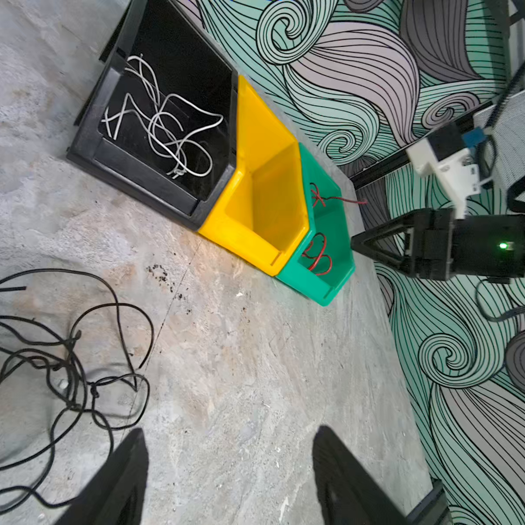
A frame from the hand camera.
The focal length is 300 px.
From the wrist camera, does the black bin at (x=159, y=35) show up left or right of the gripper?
left
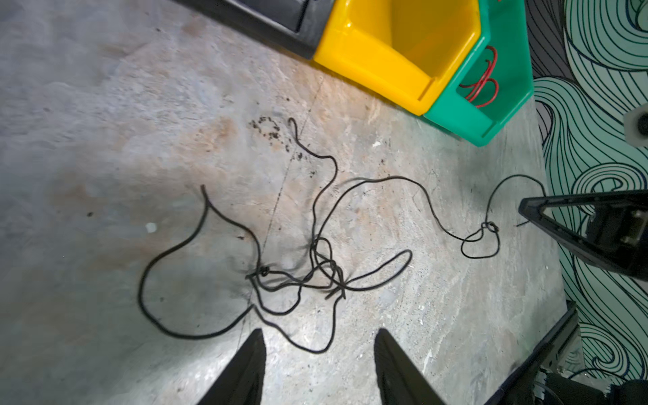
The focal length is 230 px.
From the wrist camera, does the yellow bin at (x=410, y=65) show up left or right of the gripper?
right
